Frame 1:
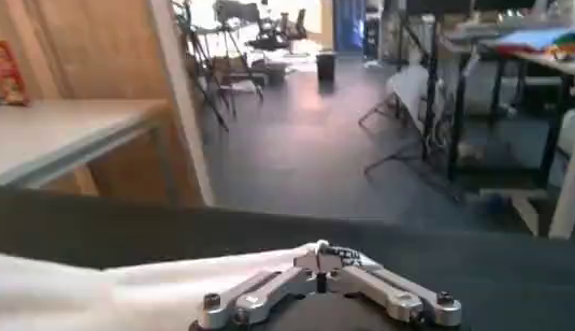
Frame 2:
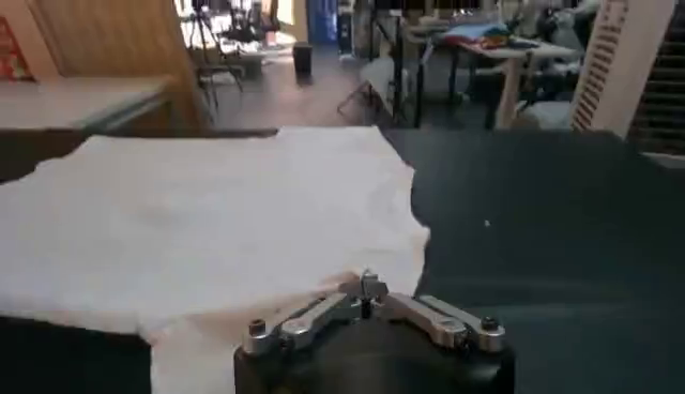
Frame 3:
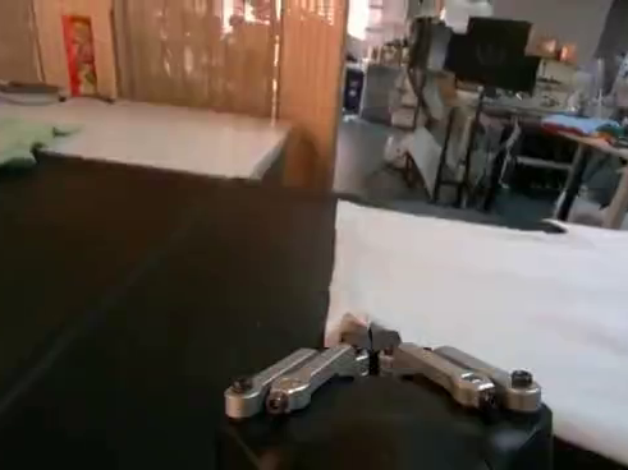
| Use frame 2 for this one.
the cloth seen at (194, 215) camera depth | 0.46m |
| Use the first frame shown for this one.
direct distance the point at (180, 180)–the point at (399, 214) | 1.23m |
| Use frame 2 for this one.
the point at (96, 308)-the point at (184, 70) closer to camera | the point at (96, 308) |
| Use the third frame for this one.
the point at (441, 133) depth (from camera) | 3.73m |
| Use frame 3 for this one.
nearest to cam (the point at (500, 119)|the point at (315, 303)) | the point at (315, 303) |
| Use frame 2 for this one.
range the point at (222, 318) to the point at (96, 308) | 0.12m |
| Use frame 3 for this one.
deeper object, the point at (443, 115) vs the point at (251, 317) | the point at (443, 115) |
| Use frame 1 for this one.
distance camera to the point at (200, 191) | 1.12m |
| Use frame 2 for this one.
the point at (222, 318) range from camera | 0.30m |
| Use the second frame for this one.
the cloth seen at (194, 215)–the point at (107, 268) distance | 0.12m |
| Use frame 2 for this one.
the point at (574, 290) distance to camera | 0.33m |
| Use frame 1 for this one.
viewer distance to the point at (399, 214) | 1.90m |
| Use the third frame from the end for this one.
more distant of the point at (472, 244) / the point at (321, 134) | the point at (321, 134) |
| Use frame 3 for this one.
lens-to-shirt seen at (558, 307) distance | 0.43m |
